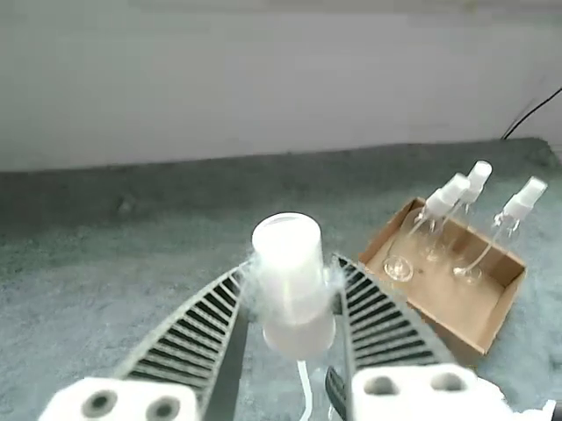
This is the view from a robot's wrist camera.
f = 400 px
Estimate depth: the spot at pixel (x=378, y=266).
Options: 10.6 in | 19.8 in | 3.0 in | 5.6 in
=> 19.8 in
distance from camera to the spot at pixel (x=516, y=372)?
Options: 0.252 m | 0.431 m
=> 0.431 m
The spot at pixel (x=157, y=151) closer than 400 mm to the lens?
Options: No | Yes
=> No
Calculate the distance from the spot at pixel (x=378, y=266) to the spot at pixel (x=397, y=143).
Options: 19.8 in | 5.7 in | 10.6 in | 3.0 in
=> 10.6 in
